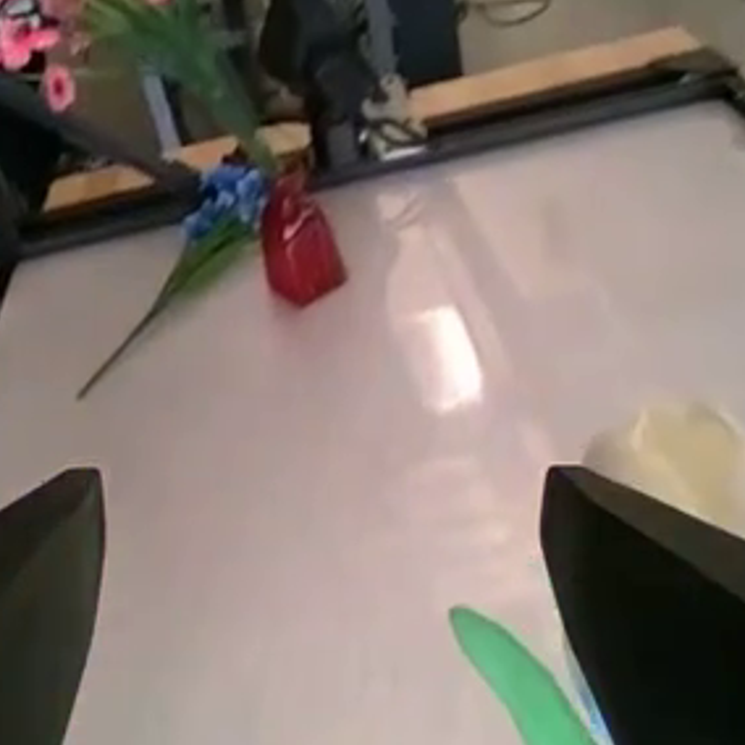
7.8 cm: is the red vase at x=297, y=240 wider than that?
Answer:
No
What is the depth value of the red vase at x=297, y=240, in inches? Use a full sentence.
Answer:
The red vase at x=297, y=240 sits 27.0 in from the camera.
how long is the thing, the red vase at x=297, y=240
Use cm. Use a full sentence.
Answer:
A ruler laid along the red vase at x=297, y=240 would read about 9.8 cm.
